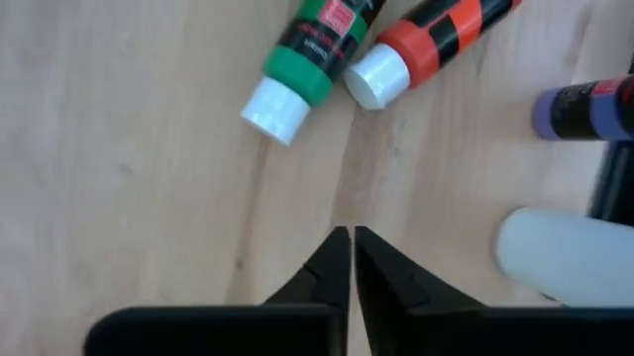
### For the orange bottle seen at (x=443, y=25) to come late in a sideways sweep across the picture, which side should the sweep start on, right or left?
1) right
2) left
2)

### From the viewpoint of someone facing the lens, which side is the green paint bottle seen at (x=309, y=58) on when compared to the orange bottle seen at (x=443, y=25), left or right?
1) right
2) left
1)

